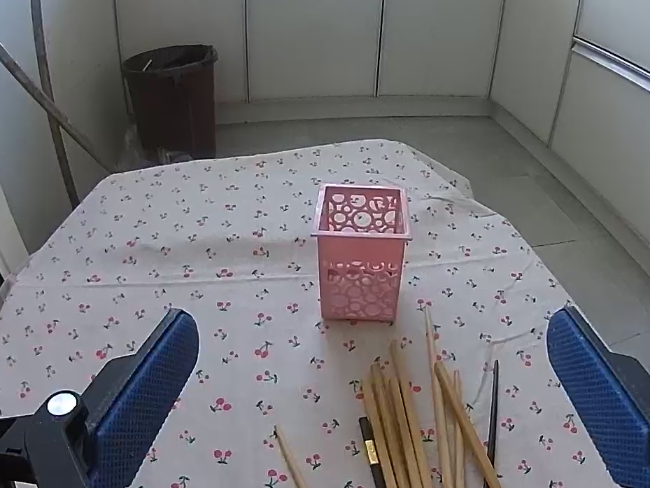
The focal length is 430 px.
Please check if the pink perforated holder located at x=363, y=255's width goes beyond 3.8cm. Format: JSON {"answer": true}
If you measured straight from the cherry-print tablecloth located at x=208, y=255 to the pink perforated holder located at x=363, y=255 with a ruler, what would you get in centimeters? Roughly is fine. Format: JSON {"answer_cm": 20}
What depth would a depth sensor at the camera report for the cherry-print tablecloth located at x=208, y=255 in centimeters? Roughly is fine. Format: JSON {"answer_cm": 44}
What's the distance from my viewpoint to the leaning pole located at x=40, y=17 in centimeters? Roughly is fine. Format: JSON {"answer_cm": 50}
How far is the dark bin located at x=173, y=98 to the leaning pole located at x=40, y=17 in centimeters? Roughly is fine. Format: JSON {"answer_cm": 45}
Which has the larger depth value, the pink perforated holder located at x=363, y=255 or the dark bin located at x=173, y=98? Format: JSON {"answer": "dark bin"}
